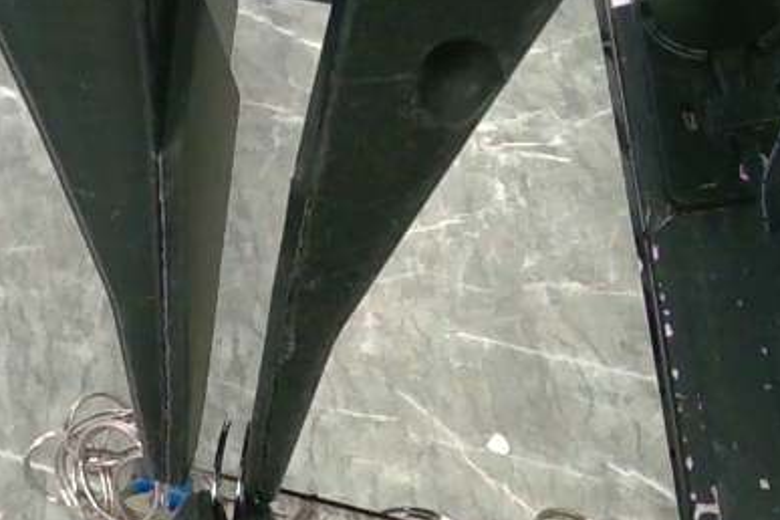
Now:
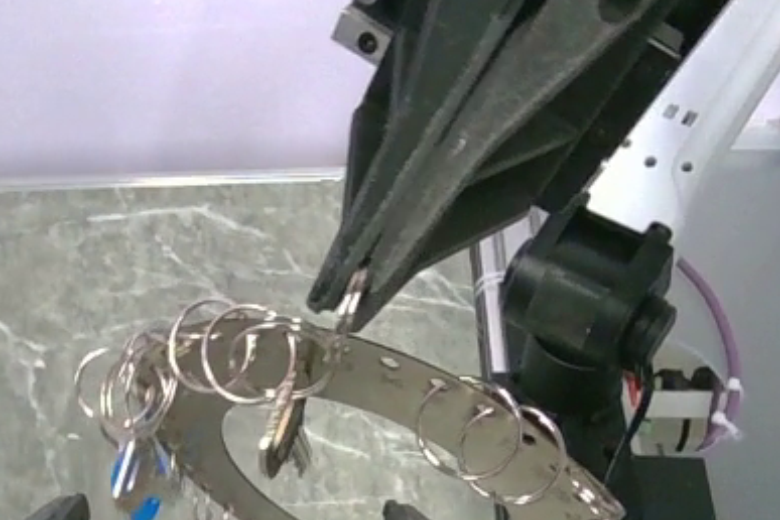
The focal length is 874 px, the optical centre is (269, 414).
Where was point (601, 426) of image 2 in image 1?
[773, 52]
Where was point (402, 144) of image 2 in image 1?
moved
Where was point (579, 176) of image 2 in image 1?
moved
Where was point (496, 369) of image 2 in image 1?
[616, 3]
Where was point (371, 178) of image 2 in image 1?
moved
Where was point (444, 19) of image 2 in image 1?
moved
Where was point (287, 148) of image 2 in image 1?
out of view
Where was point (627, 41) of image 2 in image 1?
moved
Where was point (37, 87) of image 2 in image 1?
out of view
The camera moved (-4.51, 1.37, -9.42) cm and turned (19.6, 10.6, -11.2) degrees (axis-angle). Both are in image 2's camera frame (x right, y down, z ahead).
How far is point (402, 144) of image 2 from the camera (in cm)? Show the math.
In image 1: it moved, so can't triangulate
Estimated depth ≈ 17.2 cm
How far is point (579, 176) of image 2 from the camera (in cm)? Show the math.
In image 1: it moved, so can't triangulate
Estimated depth ≈ 22.1 cm
